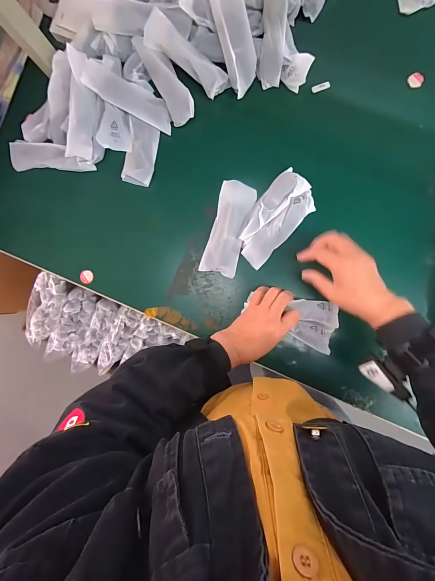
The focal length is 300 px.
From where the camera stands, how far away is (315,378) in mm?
504

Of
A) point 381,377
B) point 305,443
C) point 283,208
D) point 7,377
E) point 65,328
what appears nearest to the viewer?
point 305,443

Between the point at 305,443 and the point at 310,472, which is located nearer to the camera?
the point at 310,472

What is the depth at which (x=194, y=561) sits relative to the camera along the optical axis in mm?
141

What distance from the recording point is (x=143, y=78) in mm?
515

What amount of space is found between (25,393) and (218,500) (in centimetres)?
193.9

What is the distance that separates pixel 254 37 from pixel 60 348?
0.845m

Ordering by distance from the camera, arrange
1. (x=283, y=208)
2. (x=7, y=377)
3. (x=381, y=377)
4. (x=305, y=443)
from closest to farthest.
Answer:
(x=305, y=443) < (x=381, y=377) < (x=283, y=208) < (x=7, y=377)

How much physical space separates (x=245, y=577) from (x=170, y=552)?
0.125ft

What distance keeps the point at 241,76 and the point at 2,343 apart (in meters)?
1.673

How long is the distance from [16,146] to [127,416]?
0.506 meters

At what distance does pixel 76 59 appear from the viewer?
465 millimetres

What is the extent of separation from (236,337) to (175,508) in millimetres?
280

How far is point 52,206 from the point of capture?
1.795 feet

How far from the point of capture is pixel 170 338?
83.2 centimetres

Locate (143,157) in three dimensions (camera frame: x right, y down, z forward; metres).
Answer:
(-0.128, -0.229, 0.511)

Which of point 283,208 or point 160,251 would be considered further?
point 160,251

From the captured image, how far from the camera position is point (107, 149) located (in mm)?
527

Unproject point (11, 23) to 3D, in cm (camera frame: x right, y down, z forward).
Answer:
(-28.7, -37.3, 41.6)

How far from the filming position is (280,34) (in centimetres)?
46.9

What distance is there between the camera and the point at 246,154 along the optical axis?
576 millimetres

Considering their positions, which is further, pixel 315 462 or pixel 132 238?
pixel 132 238

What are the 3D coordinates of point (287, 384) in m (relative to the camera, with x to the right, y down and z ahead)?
(0.093, 0.124, 0.394)
